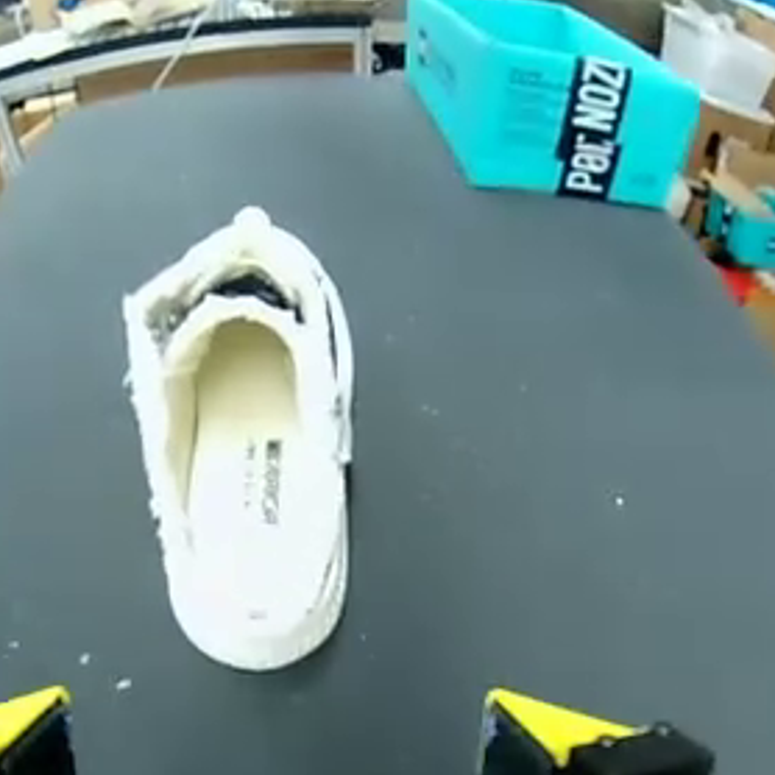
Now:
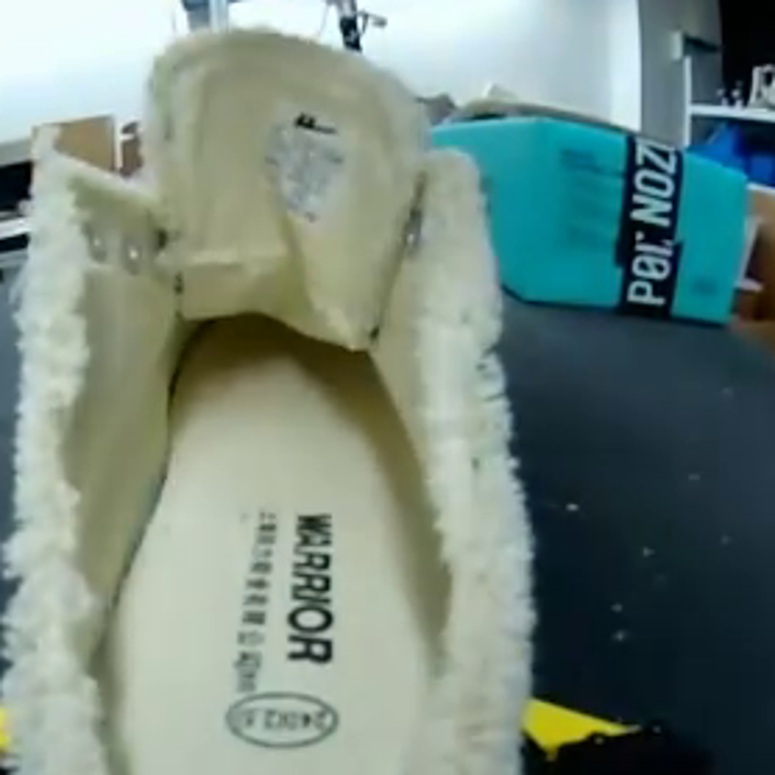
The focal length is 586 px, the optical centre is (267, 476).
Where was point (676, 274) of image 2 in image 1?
[614, 168]
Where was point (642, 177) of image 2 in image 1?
[587, 90]
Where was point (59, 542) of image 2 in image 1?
[163, 482]
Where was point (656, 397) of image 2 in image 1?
[540, 304]
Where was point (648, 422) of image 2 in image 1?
[518, 332]
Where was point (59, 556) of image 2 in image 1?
[163, 487]
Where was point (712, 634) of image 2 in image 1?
[482, 501]
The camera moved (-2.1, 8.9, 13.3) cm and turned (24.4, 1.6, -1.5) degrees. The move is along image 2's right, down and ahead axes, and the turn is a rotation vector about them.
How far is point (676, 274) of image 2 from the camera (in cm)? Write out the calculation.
Match in image 1: (614, 168)
Lens distortion: too large to triangulate
Estimated depth ≈ 37.3 cm
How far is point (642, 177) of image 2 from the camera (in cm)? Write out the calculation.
Match in image 1: (587, 90)
Lens distortion: too large to triangulate
Estimated depth ≈ 33.4 cm
